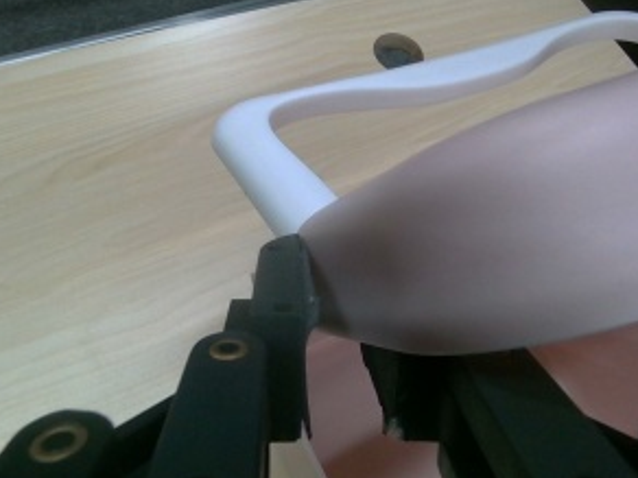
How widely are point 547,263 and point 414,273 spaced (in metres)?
0.018

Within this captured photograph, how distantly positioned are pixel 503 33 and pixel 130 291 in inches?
17.07

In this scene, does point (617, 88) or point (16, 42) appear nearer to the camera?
point (617, 88)

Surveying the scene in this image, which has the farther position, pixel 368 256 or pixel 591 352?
pixel 591 352

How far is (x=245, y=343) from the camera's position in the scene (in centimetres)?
7.2

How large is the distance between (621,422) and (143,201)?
1.237ft

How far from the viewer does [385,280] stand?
7.8 centimetres

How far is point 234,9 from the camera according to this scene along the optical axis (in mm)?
1264

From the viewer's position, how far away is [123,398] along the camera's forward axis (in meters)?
0.287

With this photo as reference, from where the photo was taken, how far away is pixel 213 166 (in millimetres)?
361

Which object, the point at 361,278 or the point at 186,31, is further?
the point at 186,31

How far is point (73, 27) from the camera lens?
115.6cm

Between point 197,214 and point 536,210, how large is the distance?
30.5cm

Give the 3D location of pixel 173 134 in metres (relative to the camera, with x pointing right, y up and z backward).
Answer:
(-0.114, 0.082, -0.364)

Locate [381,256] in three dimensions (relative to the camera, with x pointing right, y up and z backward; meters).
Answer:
(0.010, -0.003, -0.077)

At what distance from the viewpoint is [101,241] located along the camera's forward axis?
321mm

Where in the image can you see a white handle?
(394, 92)

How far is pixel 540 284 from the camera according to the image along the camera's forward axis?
2.54 inches
